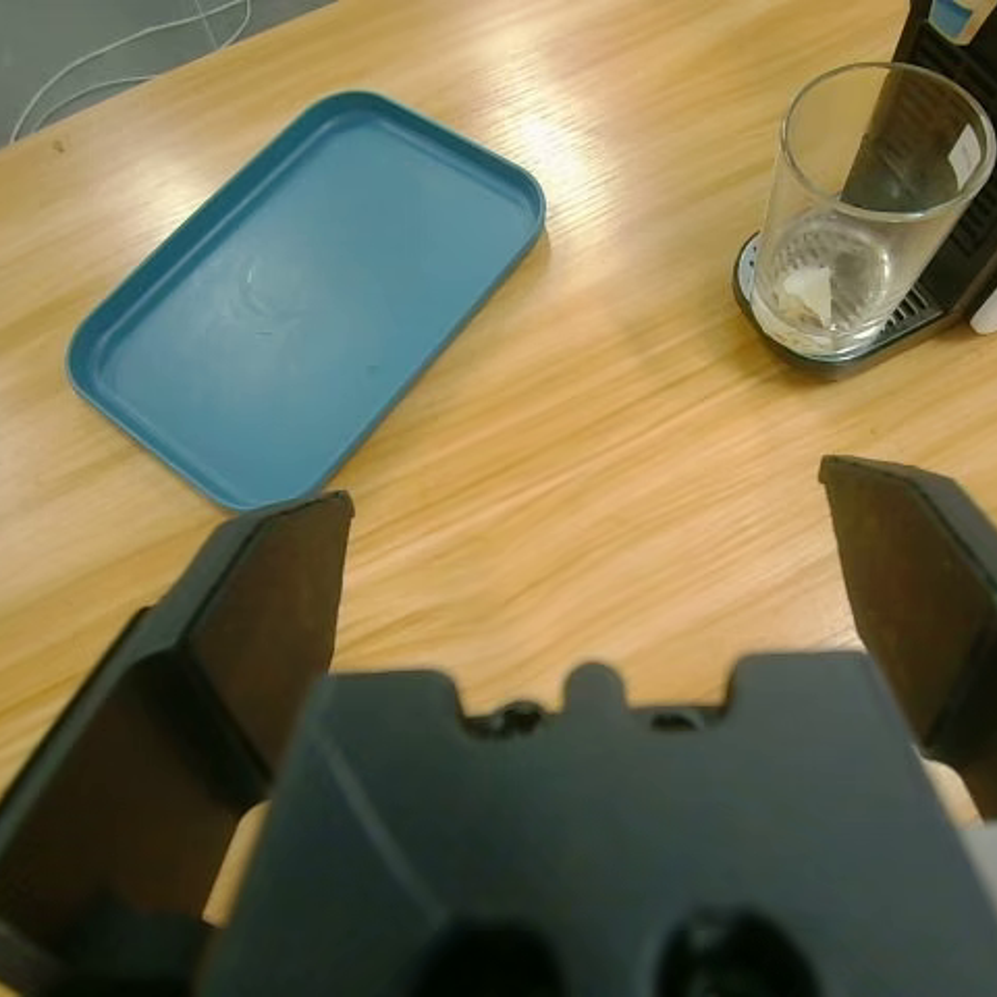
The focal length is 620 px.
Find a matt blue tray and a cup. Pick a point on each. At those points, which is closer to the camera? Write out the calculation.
Matt blue tray: pixel (277, 322), depth: about 32.8 cm
Cup: pixel (887, 146), depth: about 24.6 cm
Compare the depths: 24.6 < 32.8
Answer: cup
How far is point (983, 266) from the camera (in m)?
0.256
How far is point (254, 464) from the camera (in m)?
0.305
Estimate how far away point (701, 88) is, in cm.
36.6
